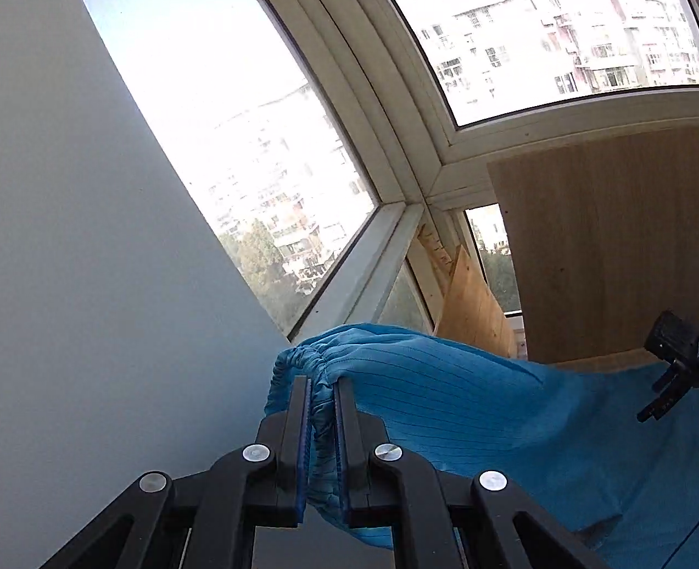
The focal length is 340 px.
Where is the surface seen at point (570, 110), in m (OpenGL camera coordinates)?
(0.349, 0.270, -0.391)

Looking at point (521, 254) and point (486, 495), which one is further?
point (521, 254)

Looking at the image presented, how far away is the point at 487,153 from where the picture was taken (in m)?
0.51

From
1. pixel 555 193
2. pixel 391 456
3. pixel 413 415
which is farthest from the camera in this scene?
pixel 555 193

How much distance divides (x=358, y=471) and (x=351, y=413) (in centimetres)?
2.6

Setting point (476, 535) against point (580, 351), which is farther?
point (580, 351)

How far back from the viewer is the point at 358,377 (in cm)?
13.2

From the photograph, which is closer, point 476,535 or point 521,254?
point 476,535

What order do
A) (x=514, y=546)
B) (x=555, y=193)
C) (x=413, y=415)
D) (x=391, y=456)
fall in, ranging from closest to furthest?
(x=514, y=546) → (x=391, y=456) → (x=413, y=415) → (x=555, y=193)

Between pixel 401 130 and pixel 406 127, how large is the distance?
0.01 meters

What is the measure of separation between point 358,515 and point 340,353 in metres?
0.08

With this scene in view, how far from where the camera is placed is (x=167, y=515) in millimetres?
55

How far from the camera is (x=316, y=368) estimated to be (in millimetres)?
133

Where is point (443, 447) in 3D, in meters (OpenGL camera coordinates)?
(0.045, -0.075, -0.140)

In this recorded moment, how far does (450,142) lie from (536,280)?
0.28 metres

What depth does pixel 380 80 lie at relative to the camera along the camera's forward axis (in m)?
0.52

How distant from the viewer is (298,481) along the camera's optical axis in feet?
0.24

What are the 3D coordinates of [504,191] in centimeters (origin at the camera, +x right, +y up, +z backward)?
(25.0, 14.9, -48.7)

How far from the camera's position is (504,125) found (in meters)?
0.47

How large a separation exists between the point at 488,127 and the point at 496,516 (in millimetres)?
566

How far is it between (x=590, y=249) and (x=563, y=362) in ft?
0.83

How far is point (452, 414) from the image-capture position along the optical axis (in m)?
0.14

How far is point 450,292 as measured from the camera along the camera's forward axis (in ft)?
1.71
